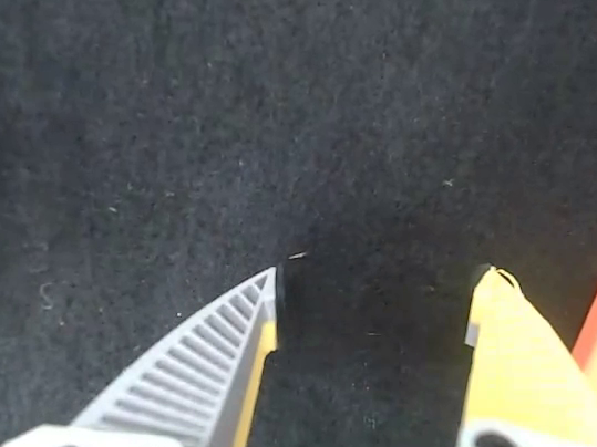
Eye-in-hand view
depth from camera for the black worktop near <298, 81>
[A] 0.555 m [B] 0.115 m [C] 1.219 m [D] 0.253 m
B
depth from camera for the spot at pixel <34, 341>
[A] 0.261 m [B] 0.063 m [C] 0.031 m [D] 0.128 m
D
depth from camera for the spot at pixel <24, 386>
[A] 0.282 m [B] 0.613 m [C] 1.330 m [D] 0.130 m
D
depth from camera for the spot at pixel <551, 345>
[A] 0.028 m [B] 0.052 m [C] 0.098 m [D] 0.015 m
C
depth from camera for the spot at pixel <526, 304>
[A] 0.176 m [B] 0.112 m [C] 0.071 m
B
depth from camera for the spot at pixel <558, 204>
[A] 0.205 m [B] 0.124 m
B
